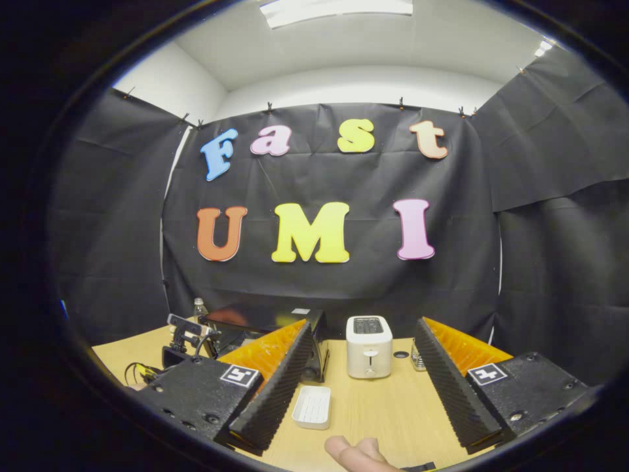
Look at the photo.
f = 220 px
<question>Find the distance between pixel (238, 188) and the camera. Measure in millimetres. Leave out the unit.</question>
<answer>1066</answer>
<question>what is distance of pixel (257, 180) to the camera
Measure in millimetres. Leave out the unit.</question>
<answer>1065</answer>
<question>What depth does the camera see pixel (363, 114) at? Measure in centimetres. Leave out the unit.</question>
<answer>101.4</answer>
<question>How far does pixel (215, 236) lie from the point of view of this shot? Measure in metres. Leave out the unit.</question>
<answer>1.047</answer>
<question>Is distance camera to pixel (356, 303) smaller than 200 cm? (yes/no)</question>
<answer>Yes</answer>
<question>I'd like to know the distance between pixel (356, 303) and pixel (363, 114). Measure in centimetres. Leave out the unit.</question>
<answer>115.3</answer>
